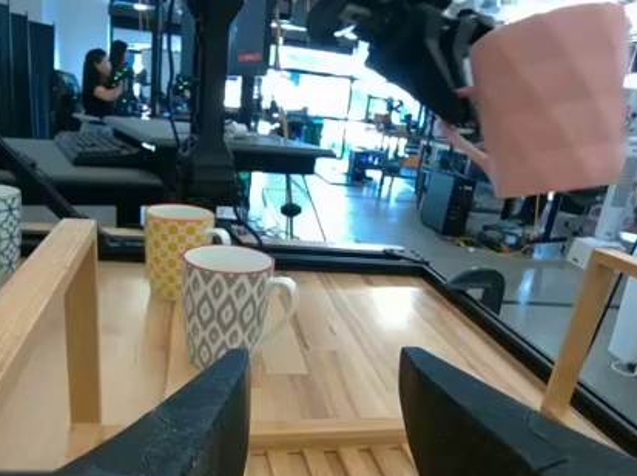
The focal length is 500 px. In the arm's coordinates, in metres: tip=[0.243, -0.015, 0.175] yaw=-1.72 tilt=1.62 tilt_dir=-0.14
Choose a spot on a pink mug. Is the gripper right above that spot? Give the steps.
Pink mug: at (552, 59)
Going straight down, the gripper lands: below the image
Offset right in the image ≈ 0.136 m
Offset up in the image ≈ 0.218 m
Image right, in the arm's axes = (cos(yaw), sin(yaw)) = (cos(-1.72), sin(-1.72)) = (-0.149, -0.989)
Image up, in the arm's axes = (-sin(yaw), cos(yaw)) = (0.989, -0.149)
Move = offset right × image right + offset up × image up = 0.136 × (-0.149, -0.989) + 0.218 × (0.989, -0.149) = (0.195, -0.167) m
Goal = tip + move = (0.243, -0.015) + (0.195, -0.167) = (0.438, -0.182) m
Length of the move = √(0.195² + (-0.167)²) = 0.257 m
Lined up (within 0.02 m)? 0.257 ≥ 0.02, so no
